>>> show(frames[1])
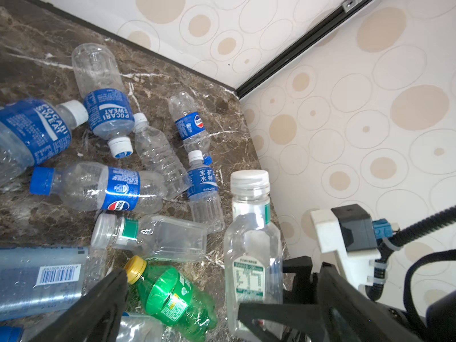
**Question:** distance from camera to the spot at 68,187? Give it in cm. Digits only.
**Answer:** 22.1

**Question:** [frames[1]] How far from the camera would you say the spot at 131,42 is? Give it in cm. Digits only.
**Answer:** 44.1

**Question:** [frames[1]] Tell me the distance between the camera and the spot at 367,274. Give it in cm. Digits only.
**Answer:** 17.3

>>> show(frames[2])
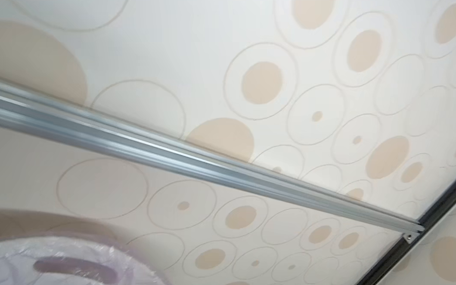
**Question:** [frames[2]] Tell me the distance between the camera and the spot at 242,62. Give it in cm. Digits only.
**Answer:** 36.4

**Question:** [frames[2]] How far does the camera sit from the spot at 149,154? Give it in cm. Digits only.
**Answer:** 37.3

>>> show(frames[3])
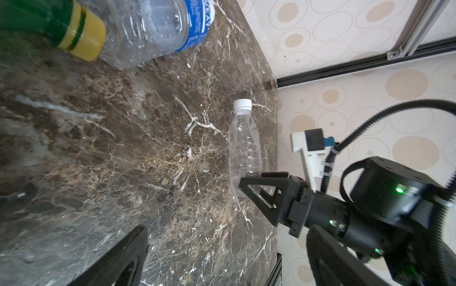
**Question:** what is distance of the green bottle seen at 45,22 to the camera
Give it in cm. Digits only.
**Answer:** 9.0

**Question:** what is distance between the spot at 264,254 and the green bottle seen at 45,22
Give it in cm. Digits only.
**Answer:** 61.0

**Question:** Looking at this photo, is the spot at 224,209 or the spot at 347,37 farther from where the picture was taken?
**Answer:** spot at 347,37

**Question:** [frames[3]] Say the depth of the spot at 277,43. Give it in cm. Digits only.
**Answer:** 57.0

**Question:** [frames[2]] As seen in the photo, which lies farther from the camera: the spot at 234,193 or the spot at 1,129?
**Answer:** spot at 234,193

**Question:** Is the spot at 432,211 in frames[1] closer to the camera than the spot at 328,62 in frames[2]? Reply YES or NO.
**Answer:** NO

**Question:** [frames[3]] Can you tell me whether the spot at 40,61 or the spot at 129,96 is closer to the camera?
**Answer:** spot at 40,61

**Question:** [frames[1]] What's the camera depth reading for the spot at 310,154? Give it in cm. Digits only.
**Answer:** 66.0

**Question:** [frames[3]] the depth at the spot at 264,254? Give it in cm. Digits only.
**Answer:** 50.0

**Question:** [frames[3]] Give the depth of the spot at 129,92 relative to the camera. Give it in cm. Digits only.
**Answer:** 16.3

